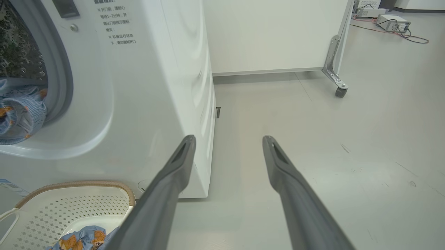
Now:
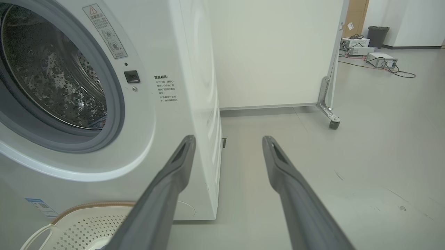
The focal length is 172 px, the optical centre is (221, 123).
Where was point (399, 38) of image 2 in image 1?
[412, 0]
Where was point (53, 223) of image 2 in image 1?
[17, 206]
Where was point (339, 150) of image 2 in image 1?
[345, 120]
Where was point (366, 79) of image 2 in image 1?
[375, 43]
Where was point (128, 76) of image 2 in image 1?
[60, 6]
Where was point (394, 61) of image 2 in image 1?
[407, 24]
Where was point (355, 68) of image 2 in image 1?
[364, 32]
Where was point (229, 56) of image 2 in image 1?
[223, 8]
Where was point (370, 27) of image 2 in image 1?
out of view
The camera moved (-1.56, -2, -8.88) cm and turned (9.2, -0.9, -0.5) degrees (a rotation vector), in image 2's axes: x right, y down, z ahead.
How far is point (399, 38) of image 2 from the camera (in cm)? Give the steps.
Same point in image 1: (412, 0)
Lens distortion: too large to triangulate
Depth ≈ 216.2 cm
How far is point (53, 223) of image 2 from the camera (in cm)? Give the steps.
Same point in image 1: (17, 206)
Lens distortion: too large to triangulate
Depth ≈ 40.7 cm
